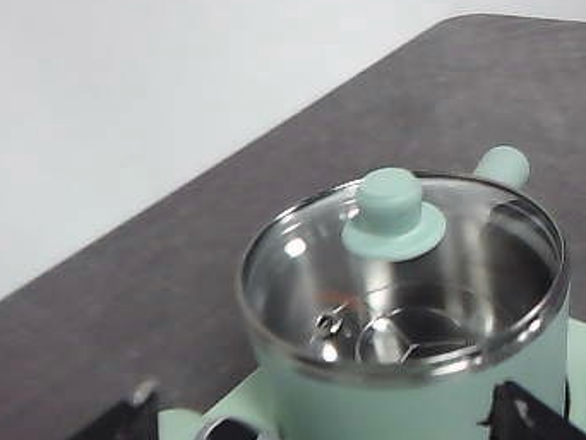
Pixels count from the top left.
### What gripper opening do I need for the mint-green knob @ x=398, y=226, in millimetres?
43

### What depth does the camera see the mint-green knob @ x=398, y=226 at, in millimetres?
361

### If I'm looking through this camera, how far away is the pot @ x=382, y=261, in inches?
15

